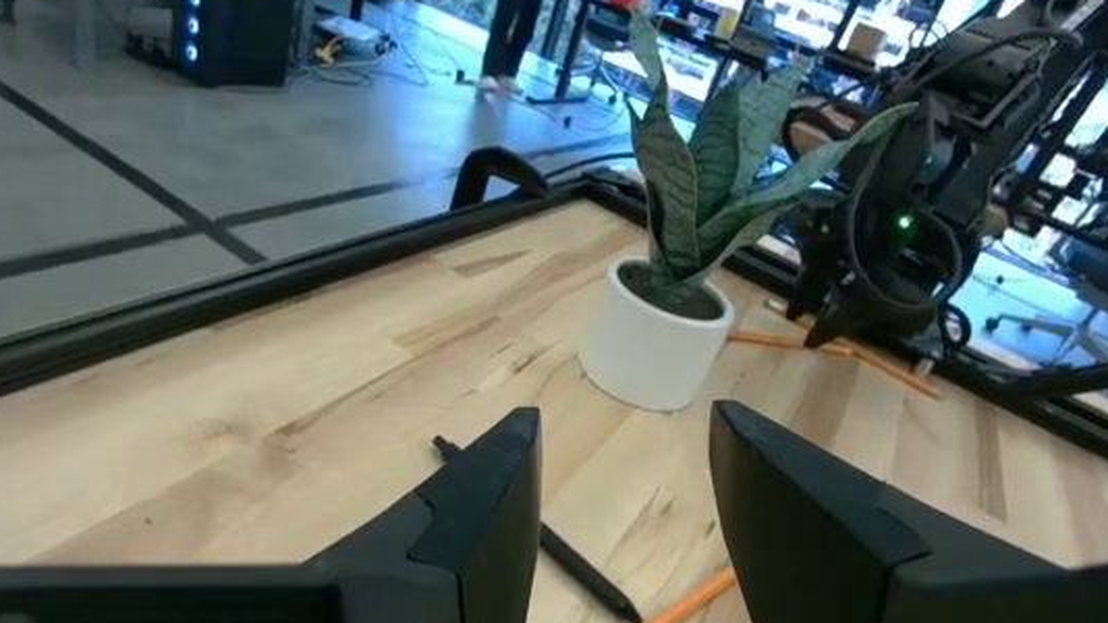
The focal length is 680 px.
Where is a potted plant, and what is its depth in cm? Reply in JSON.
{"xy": [658, 333], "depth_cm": 44.8}
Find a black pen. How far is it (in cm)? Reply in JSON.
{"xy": [561, 551], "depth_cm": 33.8}
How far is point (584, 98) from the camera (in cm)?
532.6
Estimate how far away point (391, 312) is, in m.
0.485
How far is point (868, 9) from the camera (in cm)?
376.9
